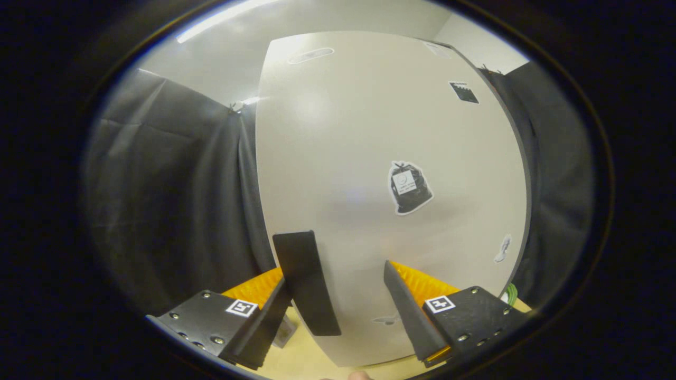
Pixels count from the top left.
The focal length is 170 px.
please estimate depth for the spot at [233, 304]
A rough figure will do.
It's about 6 centimeters away.
